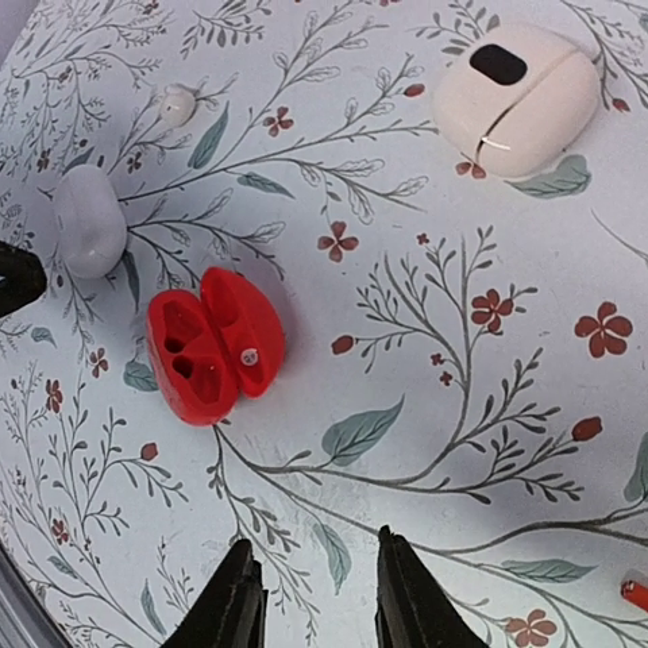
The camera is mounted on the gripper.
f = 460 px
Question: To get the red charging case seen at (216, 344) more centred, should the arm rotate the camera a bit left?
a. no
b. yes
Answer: b

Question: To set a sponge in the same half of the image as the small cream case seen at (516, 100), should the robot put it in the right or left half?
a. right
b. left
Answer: a

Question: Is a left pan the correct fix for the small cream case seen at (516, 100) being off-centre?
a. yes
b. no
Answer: b

